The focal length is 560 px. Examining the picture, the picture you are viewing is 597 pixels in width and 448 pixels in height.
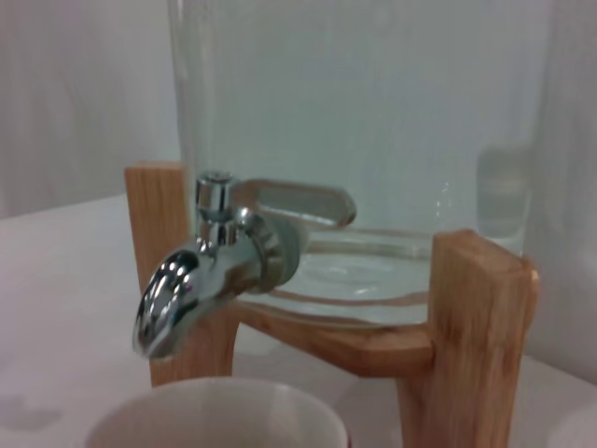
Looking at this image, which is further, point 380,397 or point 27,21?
point 27,21

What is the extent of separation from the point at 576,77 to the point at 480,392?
21.7 cm

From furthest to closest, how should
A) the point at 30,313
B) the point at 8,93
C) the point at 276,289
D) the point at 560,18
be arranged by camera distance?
the point at 8,93
the point at 30,313
the point at 560,18
the point at 276,289

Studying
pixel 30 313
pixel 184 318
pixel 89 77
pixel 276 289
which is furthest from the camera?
pixel 89 77

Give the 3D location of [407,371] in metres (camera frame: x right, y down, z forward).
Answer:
(0.038, 0.054, 0.213)

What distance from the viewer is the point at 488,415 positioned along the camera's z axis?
0.20 m

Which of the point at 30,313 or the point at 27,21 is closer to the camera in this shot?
the point at 30,313

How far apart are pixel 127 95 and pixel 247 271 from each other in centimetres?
57.6

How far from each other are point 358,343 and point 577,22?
229mm

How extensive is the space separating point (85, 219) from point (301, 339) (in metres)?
0.50

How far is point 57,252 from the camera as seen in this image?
56.8cm

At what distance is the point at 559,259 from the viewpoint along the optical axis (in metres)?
0.36

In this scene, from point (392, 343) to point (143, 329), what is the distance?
9.3 centimetres

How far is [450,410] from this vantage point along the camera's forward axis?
0.21m

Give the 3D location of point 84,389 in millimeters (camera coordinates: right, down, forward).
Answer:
(-141, 104, 364)

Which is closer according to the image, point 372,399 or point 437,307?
point 437,307

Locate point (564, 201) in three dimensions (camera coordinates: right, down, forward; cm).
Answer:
(16.0, -1.6, 35.1)

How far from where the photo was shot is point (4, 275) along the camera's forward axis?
1.697ft

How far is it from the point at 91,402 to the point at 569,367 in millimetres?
310

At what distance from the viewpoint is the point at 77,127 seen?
822mm

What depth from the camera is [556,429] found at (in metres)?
0.34

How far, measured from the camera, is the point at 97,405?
1.147 ft

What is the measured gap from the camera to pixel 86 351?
40.5 cm
